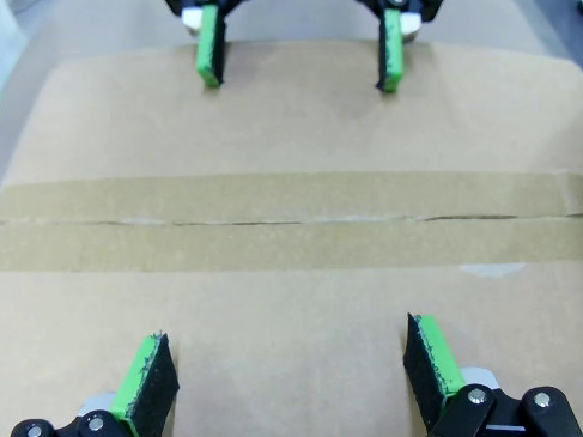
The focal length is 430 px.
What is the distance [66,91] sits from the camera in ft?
0.735

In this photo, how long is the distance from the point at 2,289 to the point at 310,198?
14.2 centimetres

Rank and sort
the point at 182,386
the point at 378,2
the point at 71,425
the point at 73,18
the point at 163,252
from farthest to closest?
1. the point at 73,18
2. the point at 378,2
3. the point at 163,252
4. the point at 182,386
5. the point at 71,425

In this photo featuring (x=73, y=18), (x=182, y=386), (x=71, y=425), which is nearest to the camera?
(x=71, y=425)

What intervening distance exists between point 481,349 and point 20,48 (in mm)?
682

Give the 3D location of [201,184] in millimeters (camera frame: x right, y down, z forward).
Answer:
(-39, -15, 188)

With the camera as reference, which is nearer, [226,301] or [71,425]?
[71,425]

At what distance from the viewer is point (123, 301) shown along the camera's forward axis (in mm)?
160

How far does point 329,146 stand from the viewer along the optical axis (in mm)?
199

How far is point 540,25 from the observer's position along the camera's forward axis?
1818mm

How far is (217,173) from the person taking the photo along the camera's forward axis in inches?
7.53

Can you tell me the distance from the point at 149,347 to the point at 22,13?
103.90 inches

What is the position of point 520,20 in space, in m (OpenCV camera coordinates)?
(0.277, -0.239, 0.438)

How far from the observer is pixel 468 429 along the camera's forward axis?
0.262 feet

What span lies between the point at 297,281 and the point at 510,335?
0.087m

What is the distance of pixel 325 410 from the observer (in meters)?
0.139

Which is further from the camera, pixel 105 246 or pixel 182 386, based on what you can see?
pixel 105 246

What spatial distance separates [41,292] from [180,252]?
6.4 centimetres

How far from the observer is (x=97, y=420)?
0.086m

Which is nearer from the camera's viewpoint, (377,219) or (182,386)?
(182,386)

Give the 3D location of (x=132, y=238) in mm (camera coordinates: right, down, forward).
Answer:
(-67, 8, 175)

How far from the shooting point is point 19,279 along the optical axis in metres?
0.163

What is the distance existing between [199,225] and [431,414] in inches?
4.56
